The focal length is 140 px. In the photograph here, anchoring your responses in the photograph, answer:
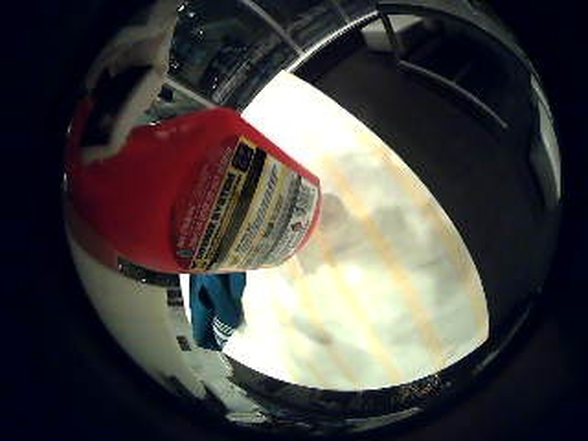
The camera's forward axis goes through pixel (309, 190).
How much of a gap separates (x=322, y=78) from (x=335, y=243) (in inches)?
70.67

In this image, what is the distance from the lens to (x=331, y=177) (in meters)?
0.205

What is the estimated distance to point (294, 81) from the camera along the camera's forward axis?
1.257 ft

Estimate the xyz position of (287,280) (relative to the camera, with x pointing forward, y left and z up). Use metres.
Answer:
(0.191, 0.040, -0.154)

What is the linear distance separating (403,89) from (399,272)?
48.74 inches

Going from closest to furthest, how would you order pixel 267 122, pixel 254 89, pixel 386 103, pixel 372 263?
pixel 372 263 → pixel 267 122 → pixel 386 103 → pixel 254 89

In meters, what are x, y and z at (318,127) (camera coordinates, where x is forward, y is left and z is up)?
(0.252, -0.012, 0.107)

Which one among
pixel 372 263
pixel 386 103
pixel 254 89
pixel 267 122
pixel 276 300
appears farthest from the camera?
pixel 254 89

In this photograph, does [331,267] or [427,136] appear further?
[427,136]

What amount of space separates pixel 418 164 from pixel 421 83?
72.0 centimetres

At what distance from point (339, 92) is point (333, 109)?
46.01 inches

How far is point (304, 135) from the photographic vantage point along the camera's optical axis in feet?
0.881

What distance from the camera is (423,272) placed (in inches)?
4.05

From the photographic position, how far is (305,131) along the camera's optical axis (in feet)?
0.884

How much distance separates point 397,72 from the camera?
0.865 meters

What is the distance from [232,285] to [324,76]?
1.909 m

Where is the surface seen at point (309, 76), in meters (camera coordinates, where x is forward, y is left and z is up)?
(1.377, 0.034, 1.270)

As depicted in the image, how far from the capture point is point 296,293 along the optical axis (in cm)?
17.5

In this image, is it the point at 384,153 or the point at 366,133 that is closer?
the point at 384,153

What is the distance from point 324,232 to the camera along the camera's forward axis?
7.26 inches

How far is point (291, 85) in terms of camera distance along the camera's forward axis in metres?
0.387

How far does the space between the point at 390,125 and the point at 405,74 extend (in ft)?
1.993

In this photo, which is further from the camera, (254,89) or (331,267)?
(254,89)
